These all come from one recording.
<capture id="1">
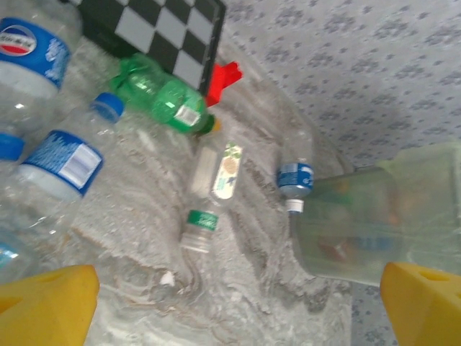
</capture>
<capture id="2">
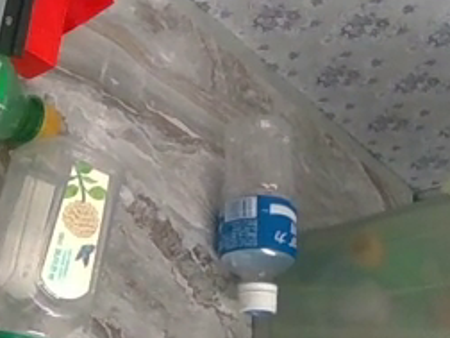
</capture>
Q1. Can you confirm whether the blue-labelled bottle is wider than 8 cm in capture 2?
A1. no

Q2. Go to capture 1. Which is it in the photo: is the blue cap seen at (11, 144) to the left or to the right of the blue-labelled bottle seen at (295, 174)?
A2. left

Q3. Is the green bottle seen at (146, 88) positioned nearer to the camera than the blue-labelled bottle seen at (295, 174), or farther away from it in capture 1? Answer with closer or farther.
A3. closer

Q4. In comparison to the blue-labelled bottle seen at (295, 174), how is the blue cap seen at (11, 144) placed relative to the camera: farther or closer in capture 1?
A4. closer

